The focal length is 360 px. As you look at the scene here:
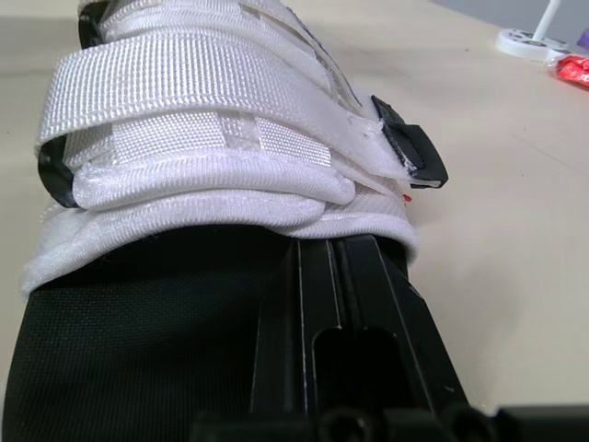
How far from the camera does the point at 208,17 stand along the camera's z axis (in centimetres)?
8.3

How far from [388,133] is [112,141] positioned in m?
0.087

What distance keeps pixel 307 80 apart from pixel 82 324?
0.077m

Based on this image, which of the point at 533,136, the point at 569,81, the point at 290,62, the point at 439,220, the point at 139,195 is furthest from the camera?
the point at 569,81

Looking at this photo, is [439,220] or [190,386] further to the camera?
[439,220]

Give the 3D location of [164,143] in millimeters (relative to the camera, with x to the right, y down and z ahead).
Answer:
(-24, -14, 66)

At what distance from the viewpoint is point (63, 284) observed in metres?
0.077

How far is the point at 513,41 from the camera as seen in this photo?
41.5 cm

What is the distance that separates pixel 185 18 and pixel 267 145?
0.039m

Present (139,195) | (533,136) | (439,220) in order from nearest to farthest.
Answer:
1. (139,195)
2. (439,220)
3. (533,136)

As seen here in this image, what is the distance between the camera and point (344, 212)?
0.076 m

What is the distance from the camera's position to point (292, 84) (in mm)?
82

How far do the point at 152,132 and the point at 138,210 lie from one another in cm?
1.5

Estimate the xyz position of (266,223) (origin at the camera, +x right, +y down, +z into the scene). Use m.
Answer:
(-0.005, 0.000, 0.066)

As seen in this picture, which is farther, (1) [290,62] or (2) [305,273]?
(1) [290,62]

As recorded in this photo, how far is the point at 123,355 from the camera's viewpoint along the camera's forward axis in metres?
0.075

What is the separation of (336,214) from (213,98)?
3.3 centimetres

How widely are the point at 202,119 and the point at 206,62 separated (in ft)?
0.045

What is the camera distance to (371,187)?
86 millimetres

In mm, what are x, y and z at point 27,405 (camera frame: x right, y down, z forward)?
(-51, 35, 69)

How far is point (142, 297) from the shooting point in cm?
7.8

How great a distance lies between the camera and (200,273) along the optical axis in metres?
0.080

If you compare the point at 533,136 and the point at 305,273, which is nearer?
the point at 305,273
